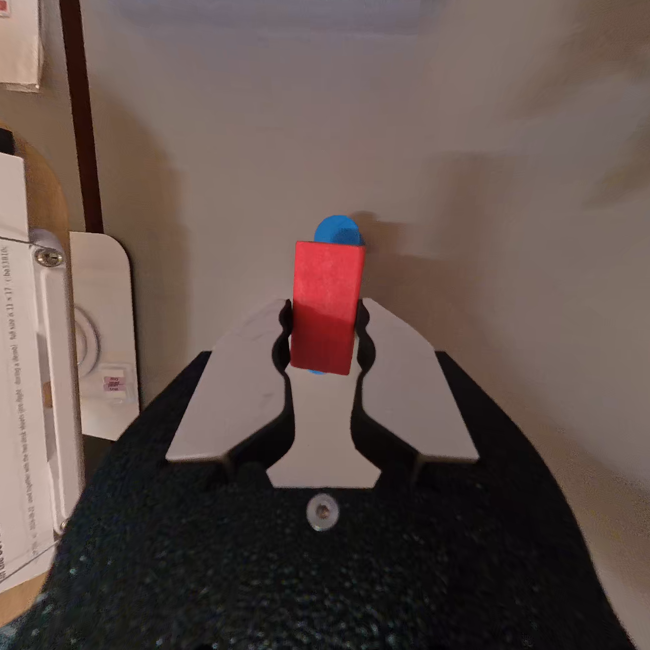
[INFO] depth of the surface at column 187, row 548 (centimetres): 4.5
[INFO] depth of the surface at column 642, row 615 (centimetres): 24.5
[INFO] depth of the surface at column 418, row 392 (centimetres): 7.7
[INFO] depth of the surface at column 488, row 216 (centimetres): 20.7
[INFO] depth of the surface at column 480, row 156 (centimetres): 20.0
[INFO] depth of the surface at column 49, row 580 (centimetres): 4.5
